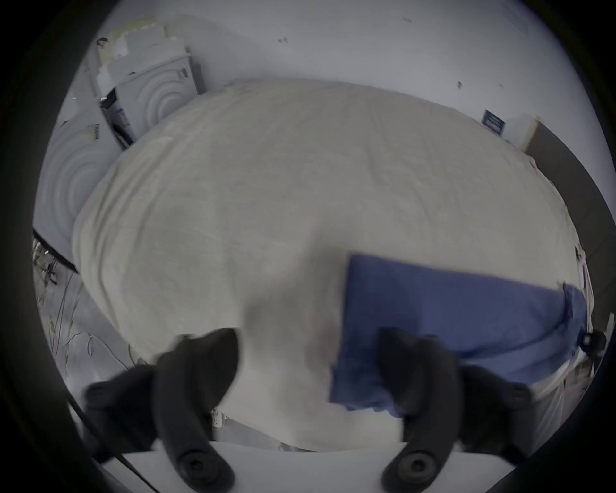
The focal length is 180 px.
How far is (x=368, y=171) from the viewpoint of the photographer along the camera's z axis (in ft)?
0.768

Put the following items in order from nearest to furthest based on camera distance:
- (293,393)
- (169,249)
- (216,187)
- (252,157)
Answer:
(293,393), (169,249), (216,187), (252,157)

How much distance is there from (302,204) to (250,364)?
17.4 cm

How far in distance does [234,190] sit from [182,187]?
0.344 feet

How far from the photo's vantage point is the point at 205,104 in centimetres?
51.3

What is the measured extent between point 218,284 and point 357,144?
0.292m

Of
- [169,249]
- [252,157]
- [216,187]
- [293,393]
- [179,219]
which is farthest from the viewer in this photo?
[252,157]

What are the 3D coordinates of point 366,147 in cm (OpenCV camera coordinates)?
(9.8, -16.8, 26.6)

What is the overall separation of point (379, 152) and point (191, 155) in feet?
1.148

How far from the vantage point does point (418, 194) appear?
21.5cm

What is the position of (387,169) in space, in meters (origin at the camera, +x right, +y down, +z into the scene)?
(0.116, -0.114, 0.238)

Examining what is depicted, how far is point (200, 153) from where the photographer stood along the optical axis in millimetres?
281

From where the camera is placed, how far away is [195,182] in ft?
0.781

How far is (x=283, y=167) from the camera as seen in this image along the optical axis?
241 millimetres

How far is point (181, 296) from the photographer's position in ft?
0.513

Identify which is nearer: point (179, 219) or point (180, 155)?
point (179, 219)

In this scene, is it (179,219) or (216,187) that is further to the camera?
(216,187)

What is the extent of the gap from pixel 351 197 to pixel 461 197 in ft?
0.646

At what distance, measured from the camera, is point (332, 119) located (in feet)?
1.068

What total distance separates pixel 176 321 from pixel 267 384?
0.110 metres

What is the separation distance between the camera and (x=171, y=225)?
0.199 meters

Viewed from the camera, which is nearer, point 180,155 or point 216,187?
point 216,187

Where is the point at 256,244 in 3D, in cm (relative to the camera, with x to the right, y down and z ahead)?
(-5.4, -0.3, 18.3)
